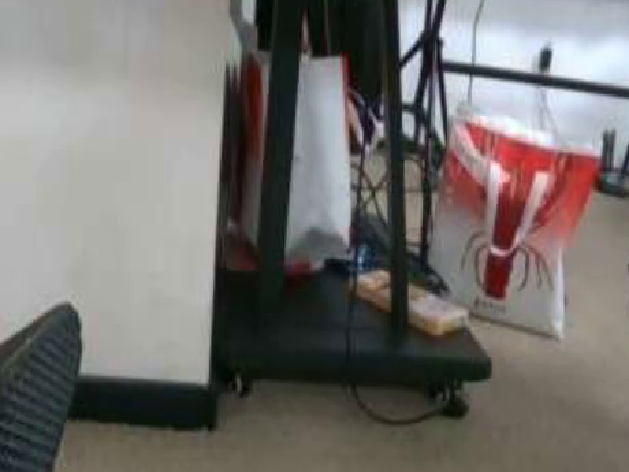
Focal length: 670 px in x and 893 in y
<question>Length of the straight line joining point [242, 156] and the black cart at [337, 316] in cm? Just the number.</question>
<answer>25.6</answer>
<question>How far is the black cart at [337, 316] from where the picture was taken in cm? Just the number.</question>
<answer>105.8</answer>
<question>Relative to the camera, is point [512, 108] farther off than point [242, 156]?</question>
<answer>Yep.</answer>
<question>What's the distance from my viewpoint to point [51, 55] in cm? Just the number.</question>
<answer>76.2</answer>
<question>What's the depth to point [70, 289] in cm? Just the number.</question>
<answer>82.2</answer>
<question>Does point [265, 219] lie beyond 120 cm of the camera?</question>
<answer>Nope.</answer>
<question>i need the depth for point [549, 404]
Use cm. Just the number.</question>
<answer>110.7</answer>
<question>Tell me the distance from the viewpoint to point [408, 411]. Use cm. Just the number.</question>
<answer>101.5</answer>
